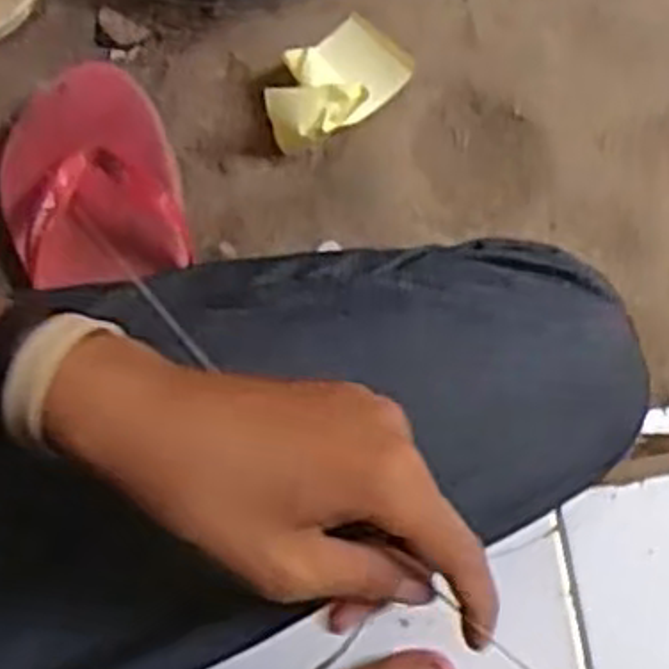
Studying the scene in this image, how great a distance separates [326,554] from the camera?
1.299ft

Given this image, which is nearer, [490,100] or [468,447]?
[468,447]

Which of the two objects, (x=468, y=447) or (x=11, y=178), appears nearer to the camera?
(x=468, y=447)

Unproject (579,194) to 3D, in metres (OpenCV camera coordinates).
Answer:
(0.158, -0.090, 0.726)

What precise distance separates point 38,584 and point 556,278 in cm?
28.4

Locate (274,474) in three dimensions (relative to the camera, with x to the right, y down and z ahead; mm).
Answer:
(-19, 46, 380)

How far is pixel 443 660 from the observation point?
0.553 meters

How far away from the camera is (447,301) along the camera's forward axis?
552 millimetres

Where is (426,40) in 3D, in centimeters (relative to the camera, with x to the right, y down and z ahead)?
(6.2, -19.7, 76.8)

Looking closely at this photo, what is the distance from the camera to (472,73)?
2.475 feet

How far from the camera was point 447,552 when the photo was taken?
402mm

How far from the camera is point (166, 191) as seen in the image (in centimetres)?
71.3

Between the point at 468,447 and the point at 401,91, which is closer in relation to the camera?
the point at 468,447

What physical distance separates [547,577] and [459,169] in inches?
11.08

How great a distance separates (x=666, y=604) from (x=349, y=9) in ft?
1.455

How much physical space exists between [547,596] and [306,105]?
0.332m

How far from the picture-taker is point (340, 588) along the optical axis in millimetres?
404

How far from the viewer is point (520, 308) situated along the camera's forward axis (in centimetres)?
55.7

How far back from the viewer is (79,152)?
2.440 ft
